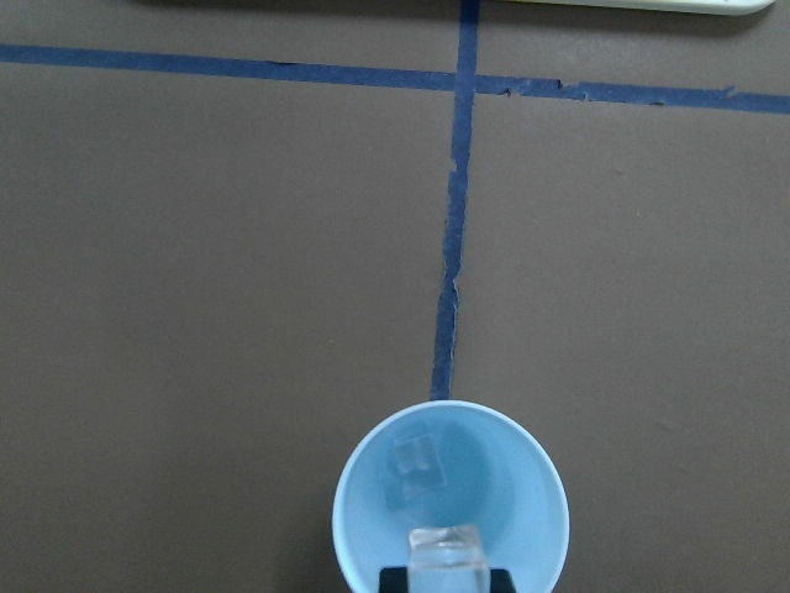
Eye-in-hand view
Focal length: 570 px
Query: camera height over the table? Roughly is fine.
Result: 28 cm
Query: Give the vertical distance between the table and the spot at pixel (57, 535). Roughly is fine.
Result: 0 cm
